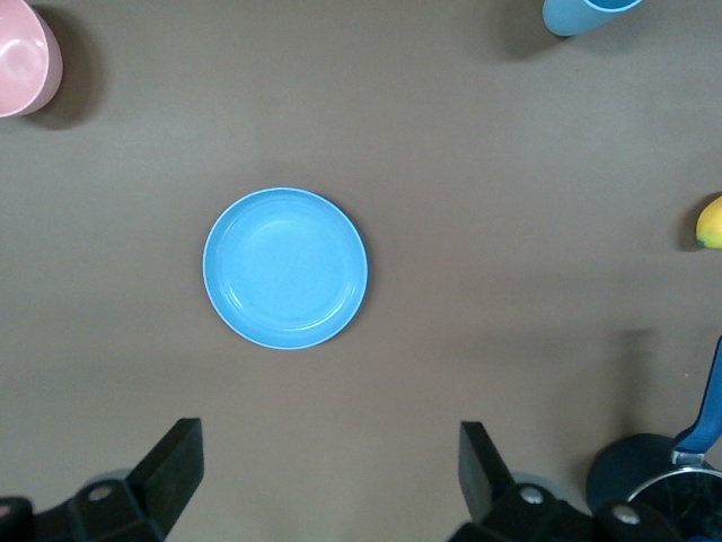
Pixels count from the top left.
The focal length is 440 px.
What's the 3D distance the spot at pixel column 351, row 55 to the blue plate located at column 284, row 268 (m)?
Around 0.263 m, point to point.
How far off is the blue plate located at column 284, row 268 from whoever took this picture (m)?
Looks like 0.546 m.
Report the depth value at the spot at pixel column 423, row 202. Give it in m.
It's roughly 0.532 m from the lens.
